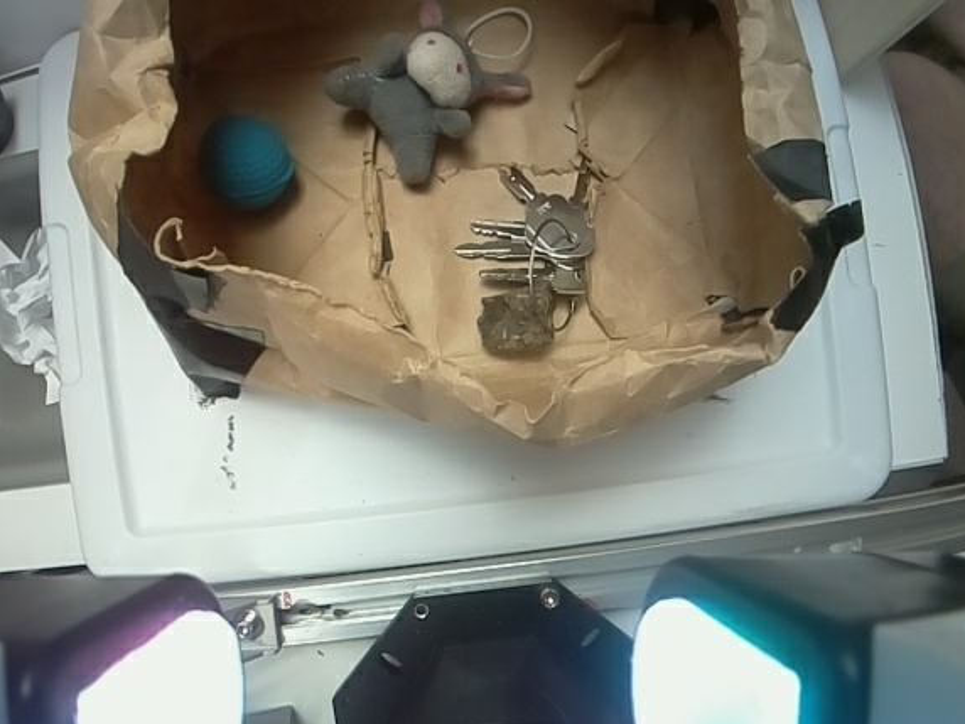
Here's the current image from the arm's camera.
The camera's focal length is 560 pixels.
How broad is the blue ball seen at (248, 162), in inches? Approximately 1.6 in.
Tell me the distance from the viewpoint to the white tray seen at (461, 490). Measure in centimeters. Depth: 27.1 cm.
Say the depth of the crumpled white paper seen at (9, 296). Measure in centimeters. It's roughly 30.4 cm from the lens.
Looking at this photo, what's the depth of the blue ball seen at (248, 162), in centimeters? Estimated at 23.8 cm.
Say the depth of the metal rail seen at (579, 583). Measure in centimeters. I'd say 26.7 cm.
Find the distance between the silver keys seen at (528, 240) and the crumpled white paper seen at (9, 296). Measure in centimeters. Looks like 29.0 cm.
